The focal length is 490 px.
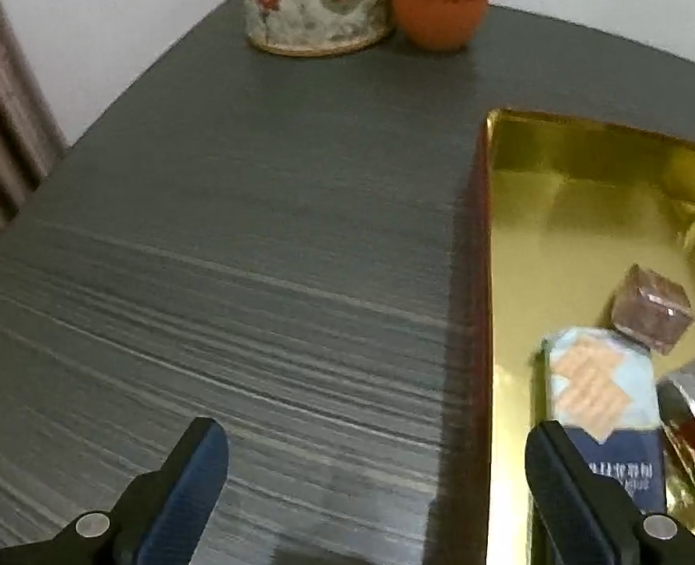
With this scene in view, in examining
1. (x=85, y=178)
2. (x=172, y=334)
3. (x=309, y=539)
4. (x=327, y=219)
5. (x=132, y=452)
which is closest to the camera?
(x=309, y=539)

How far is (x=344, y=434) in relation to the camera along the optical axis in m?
0.20

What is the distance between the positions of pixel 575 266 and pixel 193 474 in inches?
8.52

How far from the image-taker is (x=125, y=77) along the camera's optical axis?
666 mm

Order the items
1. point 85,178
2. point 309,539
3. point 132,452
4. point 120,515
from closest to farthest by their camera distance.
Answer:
point 120,515, point 309,539, point 132,452, point 85,178

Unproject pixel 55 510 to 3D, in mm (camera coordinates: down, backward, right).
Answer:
(102, -179, -135)

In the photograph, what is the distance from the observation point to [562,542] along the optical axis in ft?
0.26

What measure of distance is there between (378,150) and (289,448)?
0.19 meters

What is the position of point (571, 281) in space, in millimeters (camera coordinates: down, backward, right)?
(-1, -233, 114)

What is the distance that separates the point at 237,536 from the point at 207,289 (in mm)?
122

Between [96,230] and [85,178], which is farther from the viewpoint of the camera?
[85,178]

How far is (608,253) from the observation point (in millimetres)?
242

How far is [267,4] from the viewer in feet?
1.12

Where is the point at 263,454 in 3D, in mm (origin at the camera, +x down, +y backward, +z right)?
(71, -195, -35)

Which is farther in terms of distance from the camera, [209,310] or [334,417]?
[209,310]

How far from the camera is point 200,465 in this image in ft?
0.30

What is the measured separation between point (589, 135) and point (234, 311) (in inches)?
8.37

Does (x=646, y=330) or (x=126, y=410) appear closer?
(x=646, y=330)

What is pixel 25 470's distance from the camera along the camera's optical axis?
18.9cm

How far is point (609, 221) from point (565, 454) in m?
0.21

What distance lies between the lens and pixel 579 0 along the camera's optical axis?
390 millimetres

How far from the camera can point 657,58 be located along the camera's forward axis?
37.9 centimetres

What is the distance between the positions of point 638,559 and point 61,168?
382mm
